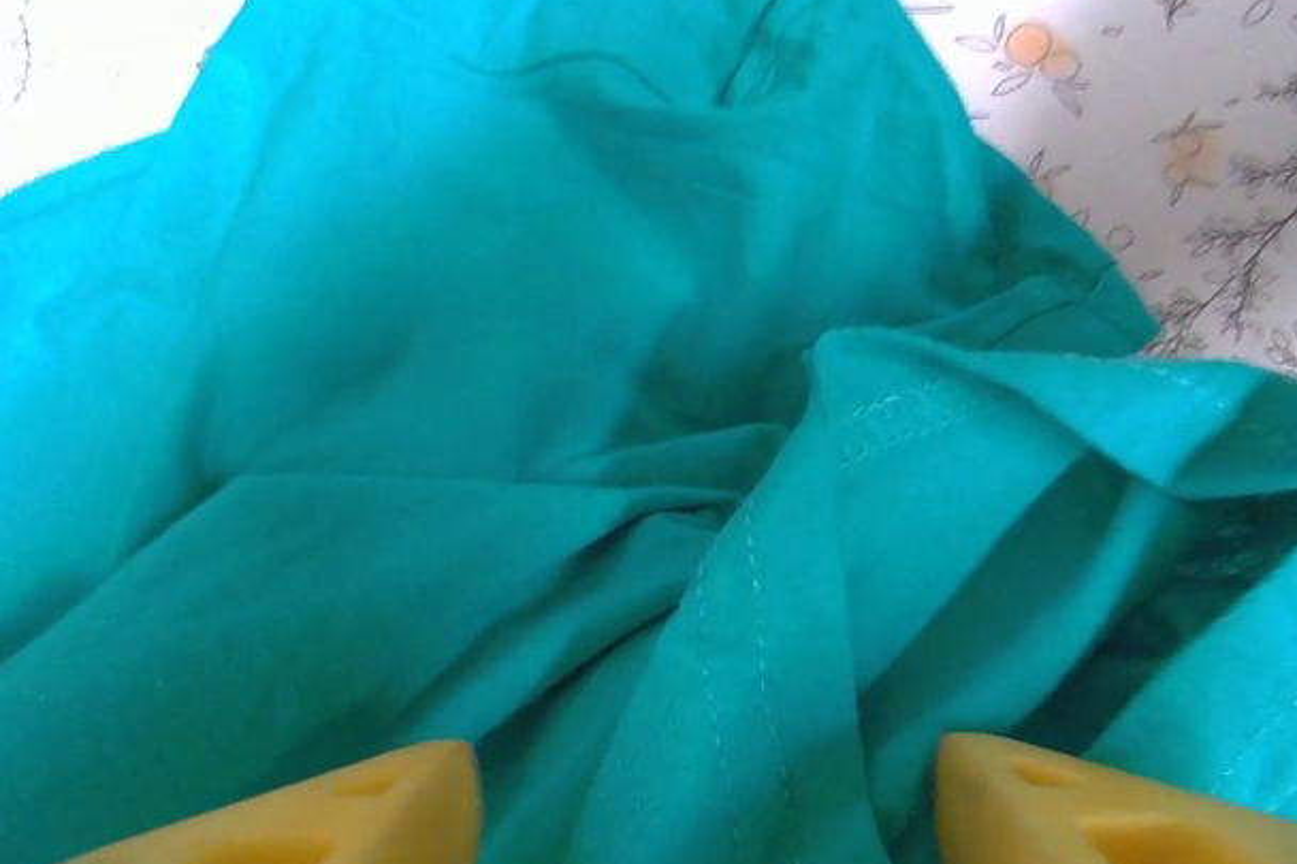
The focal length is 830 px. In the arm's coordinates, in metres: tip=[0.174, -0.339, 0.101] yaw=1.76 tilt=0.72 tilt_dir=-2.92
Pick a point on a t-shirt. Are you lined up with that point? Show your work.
T-shirt: pixel (747, 662)
Spot straight below the gripper: (705, 774)
Error right in the image: about 0.004 m
Error up in the image: about 0.011 m
Image right, in the arm's axes = (cos(yaw), sin(yaw)) = (cos(1.76), sin(1.76)) = (-0.188, 0.982)
Image up, in the arm's axes = (-sin(yaw), cos(yaw)) = (-0.982, -0.188)
Move = error right * image right + error up * image up = 0.004 * (-0.188, 0.982) + 0.011 * (-0.982, -0.188) = (-0.012, 0.002) m
New position = tip + move = (0.174, -0.339) + (-0.012, 0.002) = (0.162, -0.337) m
Length of the move = sqrt((-0.012)^2 + 0.002^2) = 0.012 m
Lined up (within 0.02 m)? 0.012 < 0.02, so yes
